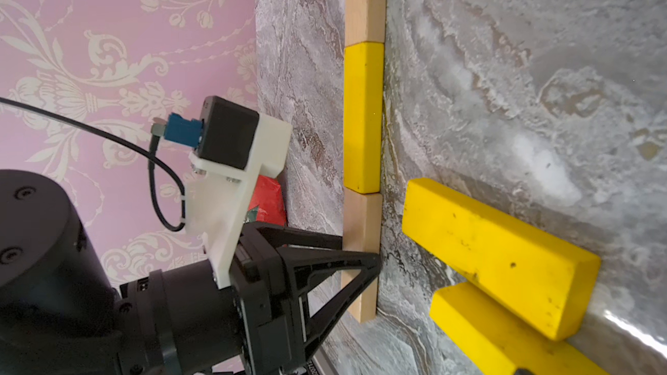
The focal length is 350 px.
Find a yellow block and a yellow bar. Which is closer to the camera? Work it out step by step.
Yellow block: pixel (525, 266), depth ~ 12.8 cm
Yellow bar: pixel (364, 56), depth ~ 21.7 cm
Compare the depths: 12.8 < 21.7
Closer: yellow block
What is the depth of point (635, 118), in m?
0.106
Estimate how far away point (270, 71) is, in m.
0.452
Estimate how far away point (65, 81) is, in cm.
47.7
